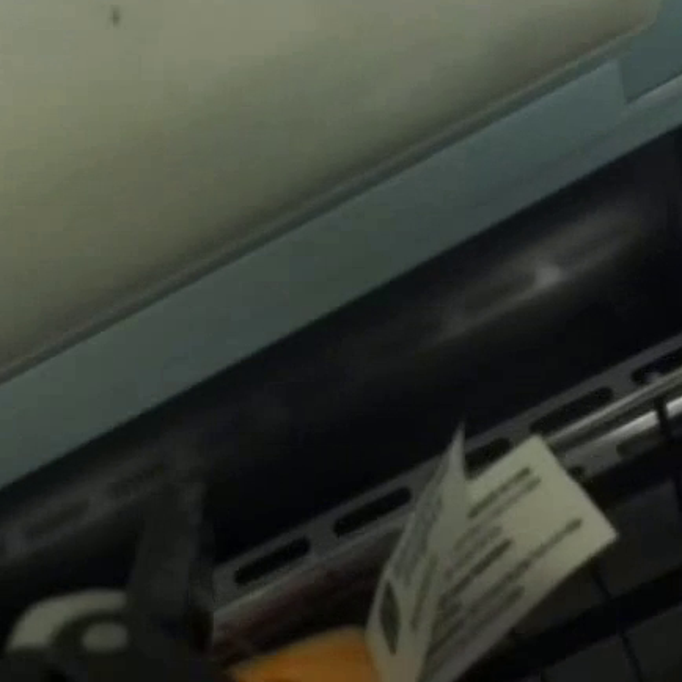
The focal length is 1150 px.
The white paper tag at (x=486, y=574) less wide than 2 in?
(A) No (B) Yes
Answer: (B) Yes
Before I go further, how long is the white paper tag at (x=486, y=574)?
(A) 1.1 in (B) 1.6 in (C) 3.8 in (D) 2.5 in
Answer: (B) 1.6 in
Depth to the white paper tag at (x=486, y=574), please.
(A) 33.3 in (B) 11.4 in (C) 6.6 in (D) 19.4 in
Answer: (C) 6.6 in
